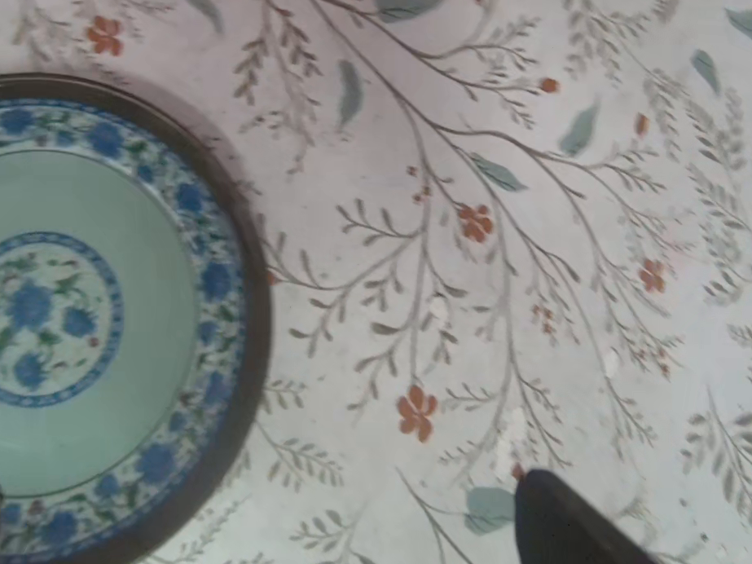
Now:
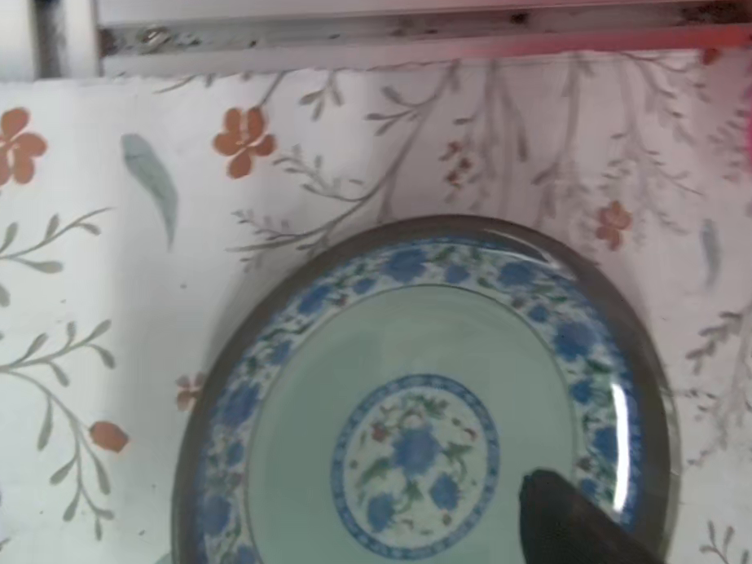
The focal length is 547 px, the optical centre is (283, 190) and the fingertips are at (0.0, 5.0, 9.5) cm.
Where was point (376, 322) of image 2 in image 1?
out of view
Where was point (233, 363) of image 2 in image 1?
out of view
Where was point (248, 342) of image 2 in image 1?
out of view
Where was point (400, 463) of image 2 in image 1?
[23, 324]
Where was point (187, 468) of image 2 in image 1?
out of view
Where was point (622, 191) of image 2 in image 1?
[97, 6]
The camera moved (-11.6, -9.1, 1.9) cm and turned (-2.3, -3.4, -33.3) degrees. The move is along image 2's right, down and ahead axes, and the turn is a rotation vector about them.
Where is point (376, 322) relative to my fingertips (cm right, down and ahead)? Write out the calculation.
Match in image 1: out of view, so can't triangulate
Depth ≈ 16.0 cm
Right of the camera ≈ 2.7 cm
Down from the camera ≈ 3.6 cm
Offset = (right, down, depth) - fingertips = (2.7, 3.6, 16.0) - (0.0, 5.0, 9.5) = (2.7, -1.4, 6.5) cm
Between the fingers? no
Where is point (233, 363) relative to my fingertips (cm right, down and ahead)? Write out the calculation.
Match in image 1: out of view, so can't triangulate
Depth ≈ 14.5 cm
Right of the camera ≈ -1.3 cm
Down from the camera ≈ 4.3 cm
Offset = (right, down, depth) - fingertips = (-1.3, 4.3, 14.5) - (0.0, 5.0, 9.5) = (-1.3, -0.7, 5.0) cm
Between the fingers? no
